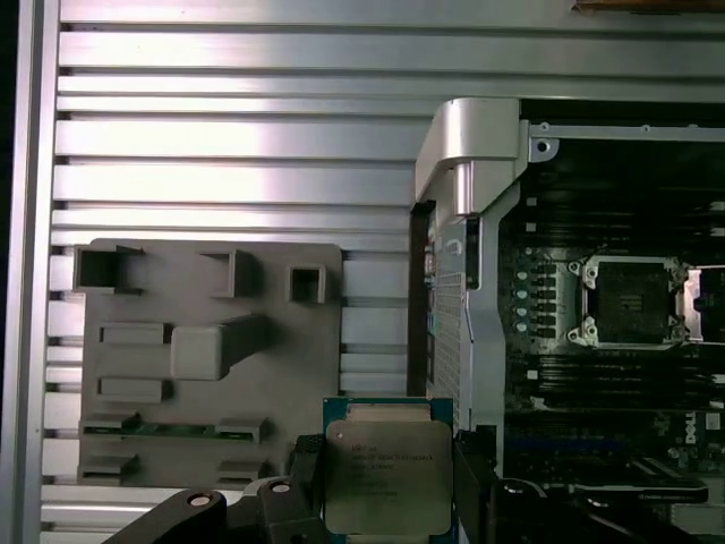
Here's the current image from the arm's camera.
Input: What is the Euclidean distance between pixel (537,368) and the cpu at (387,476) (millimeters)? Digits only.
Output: 239
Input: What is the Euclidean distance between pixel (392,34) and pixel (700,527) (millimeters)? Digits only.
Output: 480
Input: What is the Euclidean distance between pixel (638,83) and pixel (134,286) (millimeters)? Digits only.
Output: 471
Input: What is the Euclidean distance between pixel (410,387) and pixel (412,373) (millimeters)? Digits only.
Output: 11
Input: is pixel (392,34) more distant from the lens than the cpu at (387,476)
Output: yes
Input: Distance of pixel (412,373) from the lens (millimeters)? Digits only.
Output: 367
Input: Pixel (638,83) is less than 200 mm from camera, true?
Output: no
